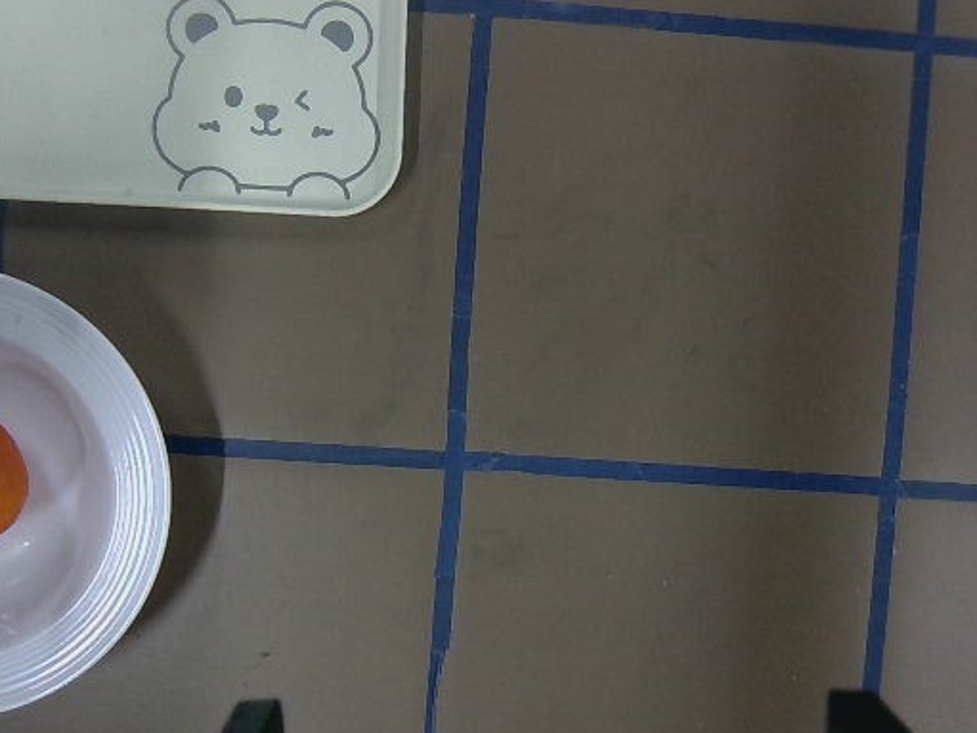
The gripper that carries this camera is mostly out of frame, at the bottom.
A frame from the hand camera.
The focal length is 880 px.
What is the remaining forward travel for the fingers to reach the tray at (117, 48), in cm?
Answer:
31.8 centimeters
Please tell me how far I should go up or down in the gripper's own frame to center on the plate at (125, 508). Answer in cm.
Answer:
2.6 centimeters down
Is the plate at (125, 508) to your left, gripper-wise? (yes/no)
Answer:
yes
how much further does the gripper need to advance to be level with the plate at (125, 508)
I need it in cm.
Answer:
28.8 centimeters
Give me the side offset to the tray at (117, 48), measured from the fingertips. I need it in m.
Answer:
0.203 meters left
